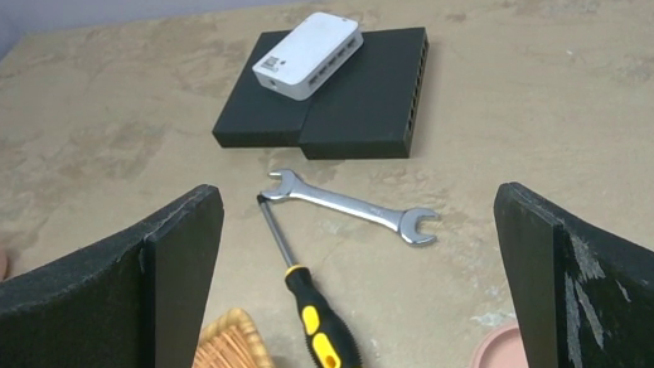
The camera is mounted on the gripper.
Ignoring sideways offset, the yellow-and-black screwdriver is ahead of the fingertips along the approach axis by 5.4 centimeters.
Ignoring sideways offset, the silver wrench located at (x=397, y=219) is ahead of the fingertips along the approach axis by 15.9 centimeters.
The side offset from the fingertips to the yellow-and-black screwdriver works out to 2.1 centimeters left.
